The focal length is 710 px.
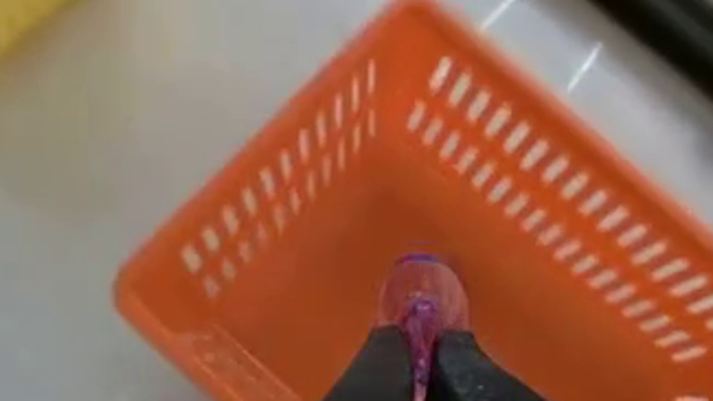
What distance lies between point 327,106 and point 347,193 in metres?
0.046

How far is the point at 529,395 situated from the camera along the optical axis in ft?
0.266

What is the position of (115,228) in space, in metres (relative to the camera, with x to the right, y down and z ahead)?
(-0.075, 0.009, 0.222)

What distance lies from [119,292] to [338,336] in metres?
0.078

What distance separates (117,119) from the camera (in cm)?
23.3

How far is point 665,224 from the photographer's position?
0.185 metres

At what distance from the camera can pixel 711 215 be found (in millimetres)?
249

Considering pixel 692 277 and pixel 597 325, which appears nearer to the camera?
pixel 692 277

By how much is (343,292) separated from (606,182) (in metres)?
0.084

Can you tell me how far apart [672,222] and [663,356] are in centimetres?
6.0

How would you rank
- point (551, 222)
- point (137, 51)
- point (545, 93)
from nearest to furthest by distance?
point (545, 93) → point (551, 222) → point (137, 51)

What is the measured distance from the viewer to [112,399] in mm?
207

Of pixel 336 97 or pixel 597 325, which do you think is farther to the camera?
pixel 597 325

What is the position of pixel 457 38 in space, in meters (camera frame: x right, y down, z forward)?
(0.027, -0.042, 0.192)

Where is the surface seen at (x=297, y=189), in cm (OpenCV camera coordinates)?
(-1.7, -0.3, 20.9)

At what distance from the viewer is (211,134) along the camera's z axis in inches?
9.26

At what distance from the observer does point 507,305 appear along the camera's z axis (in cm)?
22.5

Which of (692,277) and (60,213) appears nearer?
(692,277)

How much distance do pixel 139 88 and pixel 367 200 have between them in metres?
0.083

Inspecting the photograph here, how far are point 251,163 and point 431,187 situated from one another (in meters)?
0.078

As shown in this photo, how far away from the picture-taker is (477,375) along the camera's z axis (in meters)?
0.087

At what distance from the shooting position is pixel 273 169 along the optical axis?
0.612 feet

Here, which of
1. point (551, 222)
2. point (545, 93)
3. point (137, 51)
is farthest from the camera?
point (137, 51)
